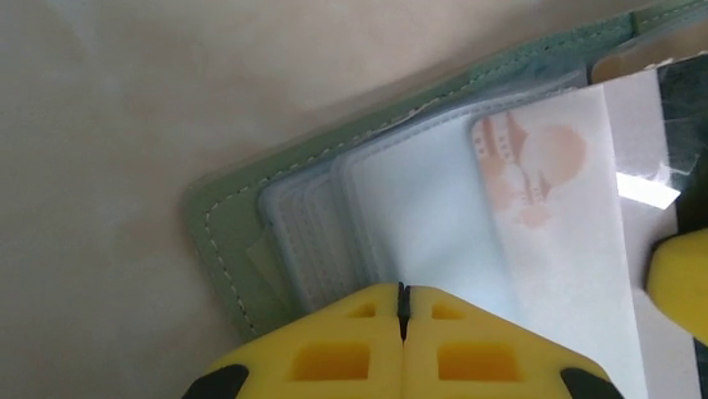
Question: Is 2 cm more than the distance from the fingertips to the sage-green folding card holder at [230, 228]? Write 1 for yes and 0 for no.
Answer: 0

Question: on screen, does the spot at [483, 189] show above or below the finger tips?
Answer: above

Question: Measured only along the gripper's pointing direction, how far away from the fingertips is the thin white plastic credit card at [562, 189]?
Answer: 0.014 m

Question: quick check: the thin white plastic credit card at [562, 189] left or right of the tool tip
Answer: right

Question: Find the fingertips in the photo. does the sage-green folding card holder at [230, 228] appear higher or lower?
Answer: higher

